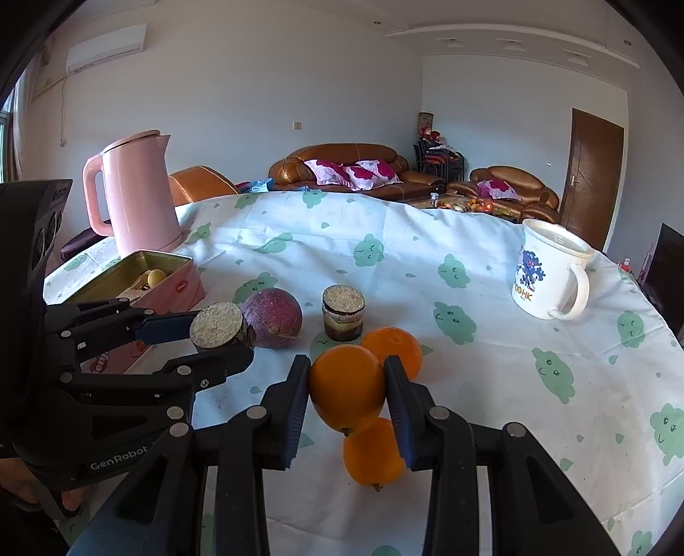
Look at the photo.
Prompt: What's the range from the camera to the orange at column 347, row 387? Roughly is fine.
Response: Depth: 4 in.

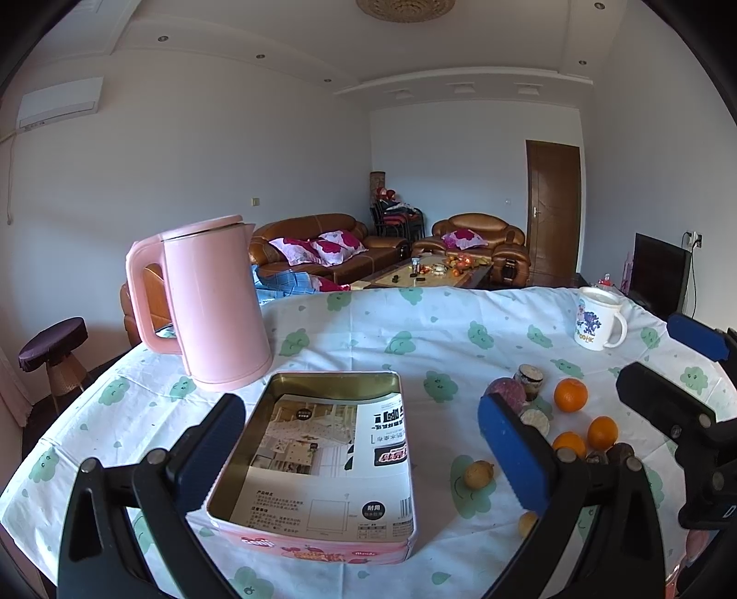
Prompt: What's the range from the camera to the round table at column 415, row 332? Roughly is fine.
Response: Depth: 19 in.

